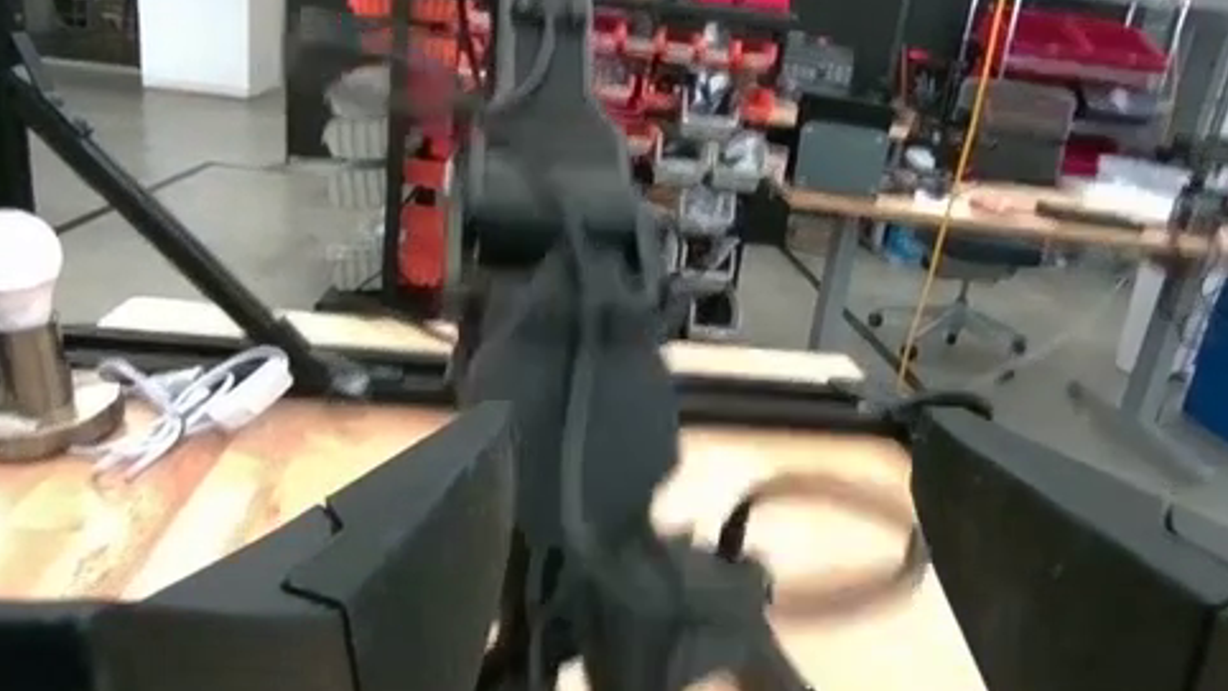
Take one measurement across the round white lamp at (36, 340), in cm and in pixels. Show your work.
Physical span ~ 15.9 cm
Endpoints: (31, 216), (41, 458)
Span in pixels = sqrt((41 - 31)**2 + (458 - 216)**2) = 242 px
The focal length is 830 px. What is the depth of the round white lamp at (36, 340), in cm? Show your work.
Distance = focal length * physical span / span in pixels = 830 * 15.9 / 242 = 54.5 cm
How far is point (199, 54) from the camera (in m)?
4.919
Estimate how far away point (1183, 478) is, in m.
2.629
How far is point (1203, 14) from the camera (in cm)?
480.1
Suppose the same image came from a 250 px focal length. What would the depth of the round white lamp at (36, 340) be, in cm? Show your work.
Distance = focal length * physical span / span in pixels = 250 * 15.9 / 242 = 16.4 cm
